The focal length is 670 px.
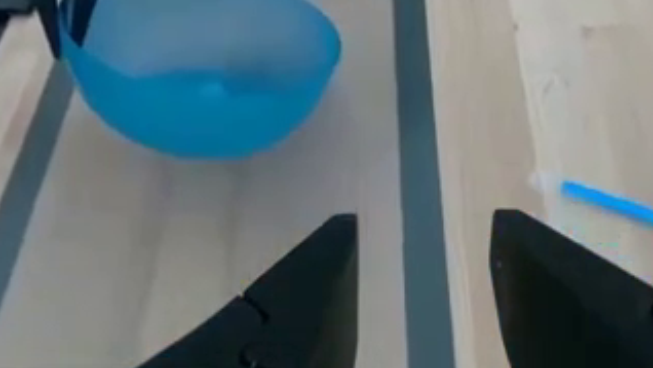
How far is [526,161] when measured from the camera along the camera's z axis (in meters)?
0.409

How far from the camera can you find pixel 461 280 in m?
0.376

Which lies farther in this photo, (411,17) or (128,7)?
(411,17)

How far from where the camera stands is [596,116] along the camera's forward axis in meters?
0.419

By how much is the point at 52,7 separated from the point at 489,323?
0.989ft

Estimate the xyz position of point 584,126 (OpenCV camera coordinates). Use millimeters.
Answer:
(165, -37, 416)

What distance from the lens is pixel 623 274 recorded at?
79 mm

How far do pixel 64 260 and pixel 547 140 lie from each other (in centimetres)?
31.3

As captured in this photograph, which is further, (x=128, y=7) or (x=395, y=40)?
(x=395, y=40)

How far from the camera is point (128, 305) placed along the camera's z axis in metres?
0.403

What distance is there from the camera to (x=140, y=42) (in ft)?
1.482

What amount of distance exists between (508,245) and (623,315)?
2.7 centimetres

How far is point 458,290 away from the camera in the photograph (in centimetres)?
37.3

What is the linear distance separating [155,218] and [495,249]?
35.7cm

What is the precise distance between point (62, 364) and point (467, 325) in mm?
227

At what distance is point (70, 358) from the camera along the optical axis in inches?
15.43

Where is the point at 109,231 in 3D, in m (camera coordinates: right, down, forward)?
(-0.137, 0.029, 0.435)

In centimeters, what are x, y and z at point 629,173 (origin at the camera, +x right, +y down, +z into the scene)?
(18.3, -0.6, 39.2)

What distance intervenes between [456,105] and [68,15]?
0.249m

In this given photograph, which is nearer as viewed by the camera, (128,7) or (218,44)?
(128,7)

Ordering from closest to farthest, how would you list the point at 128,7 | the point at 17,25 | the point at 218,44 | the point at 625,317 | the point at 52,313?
the point at 625,317
the point at 52,313
the point at 128,7
the point at 218,44
the point at 17,25

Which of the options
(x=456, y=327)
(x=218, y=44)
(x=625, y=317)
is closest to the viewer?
(x=625, y=317)

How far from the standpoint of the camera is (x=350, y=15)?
1.662 feet
